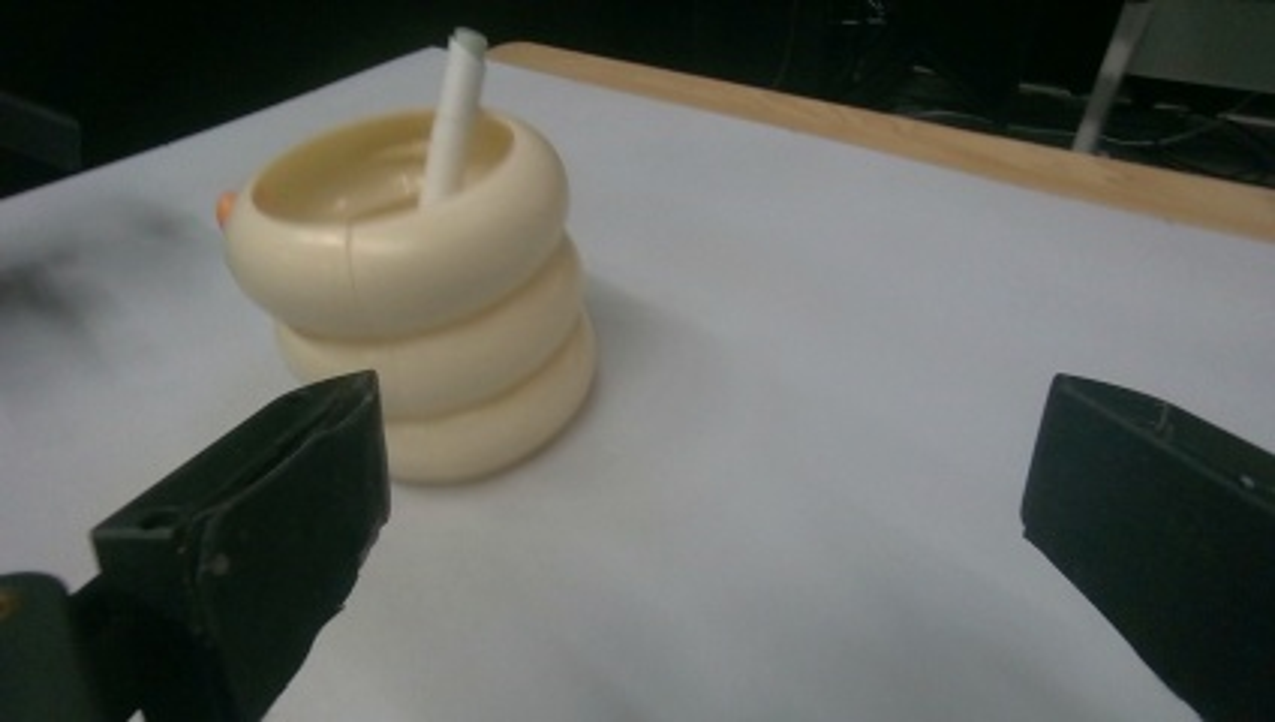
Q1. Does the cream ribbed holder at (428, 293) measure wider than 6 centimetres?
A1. yep

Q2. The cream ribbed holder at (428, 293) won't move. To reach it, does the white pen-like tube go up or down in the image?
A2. down

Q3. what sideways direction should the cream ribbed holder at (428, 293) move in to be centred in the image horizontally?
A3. right

